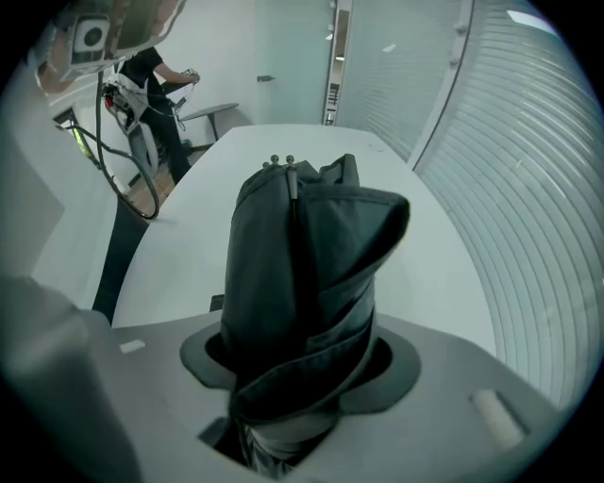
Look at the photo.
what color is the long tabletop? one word White
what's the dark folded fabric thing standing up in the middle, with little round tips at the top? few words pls A folded umbrella
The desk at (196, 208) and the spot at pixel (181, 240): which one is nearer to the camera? The spot at pixel (181, 240)
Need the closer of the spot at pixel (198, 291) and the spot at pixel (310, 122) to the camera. The spot at pixel (198, 291)
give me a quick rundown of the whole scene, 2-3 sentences A gripper is holding a dark folded umbrella over a long white table in what looks like an office or meeting room. A person in dark clothes stands at the back left, near a small table. There are frosted or ribbed glass panels along the right side, and some equipment with a hanging cable at the upper left.
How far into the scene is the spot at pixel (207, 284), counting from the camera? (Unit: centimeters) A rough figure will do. ~15cm
